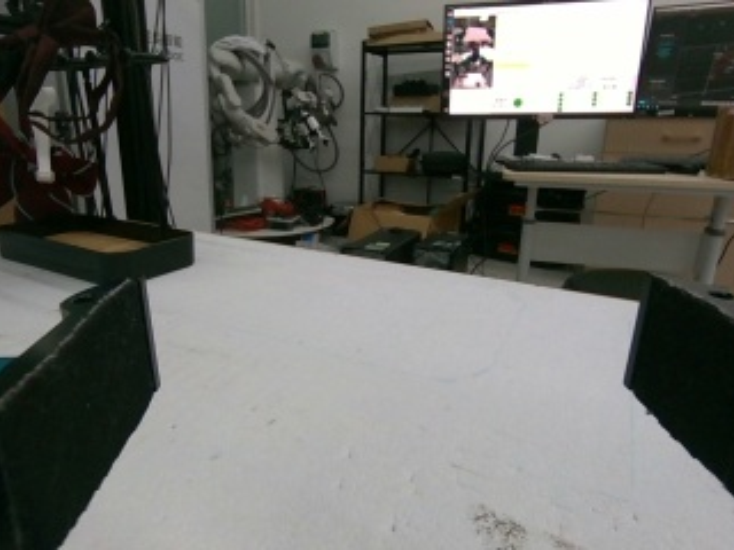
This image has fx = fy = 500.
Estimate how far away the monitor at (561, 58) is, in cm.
149.5
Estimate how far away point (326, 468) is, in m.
0.20
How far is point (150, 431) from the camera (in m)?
0.22
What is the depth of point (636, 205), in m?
2.22
